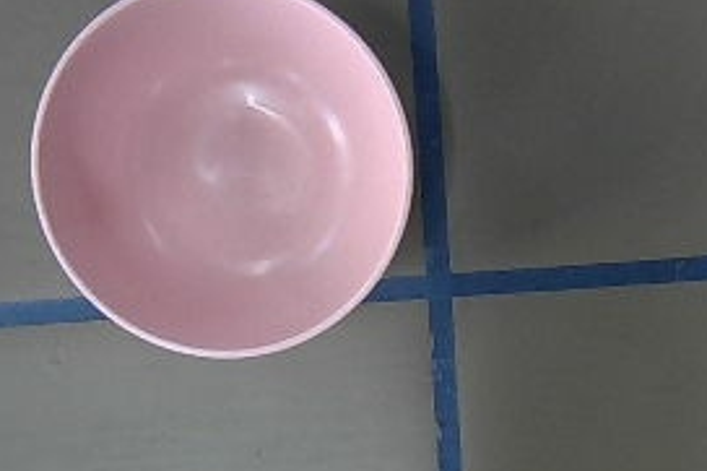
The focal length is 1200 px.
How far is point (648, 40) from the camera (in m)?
0.48
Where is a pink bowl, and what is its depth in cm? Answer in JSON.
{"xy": [222, 136], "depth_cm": 46.8}
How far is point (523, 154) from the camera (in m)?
0.48
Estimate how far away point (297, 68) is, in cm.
45.2
